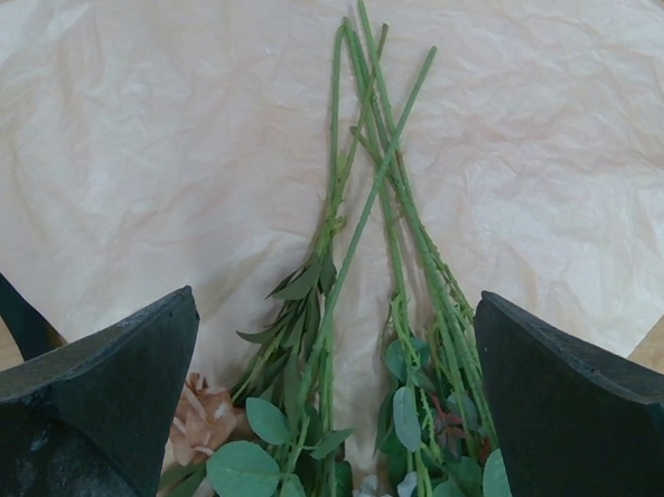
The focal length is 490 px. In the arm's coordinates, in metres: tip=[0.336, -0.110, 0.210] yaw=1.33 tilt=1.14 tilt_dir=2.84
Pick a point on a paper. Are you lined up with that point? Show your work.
Paper: at (95, 102)
Where the gripper would land, going straight down: (301, 333)
Gap right in the picture ≈ -0.146 m
Gap up in the picture ≈ 0.155 m
Picture right, in the arm's axes = (cos(yaw), sin(yaw)) = (cos(1.33), sin(1.33)) = (0.238, 0.971)
Picture up, in the arm's axes = (-sin(yaw), cos(yaw)) = (-0.971, 0.238)
Move = gap right * picture right + gap up * picture up = -0.146 * (0.238, 0.971) + 0.155 * (-0.971, 0.238) = (-0.185, -0.105) m
Target = tip + move = (0.336, -0.110) + (-0.185, -0.105) = (0.151, -0.215) m
Length of the move = sqrt((-0.185)^2 + (-0.105)^2) = 0.213 m
Lined up (within 0.02 m)? 0.213 >= 0.02, so no
